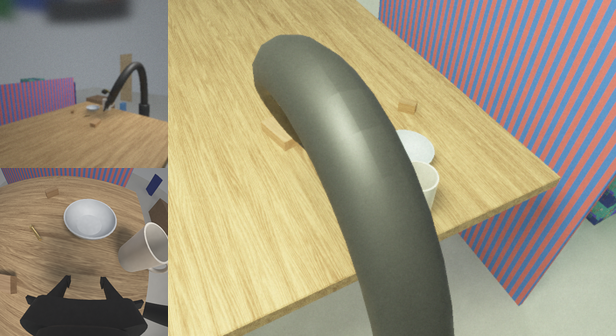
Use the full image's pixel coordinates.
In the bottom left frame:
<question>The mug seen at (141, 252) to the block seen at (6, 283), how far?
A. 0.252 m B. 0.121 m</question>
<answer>A</answer>
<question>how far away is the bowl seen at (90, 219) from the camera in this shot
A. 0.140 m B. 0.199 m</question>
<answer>B</answer>
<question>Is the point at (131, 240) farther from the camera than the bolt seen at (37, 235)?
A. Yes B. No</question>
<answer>B</answer>
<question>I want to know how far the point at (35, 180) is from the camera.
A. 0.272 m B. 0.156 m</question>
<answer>A</answer>
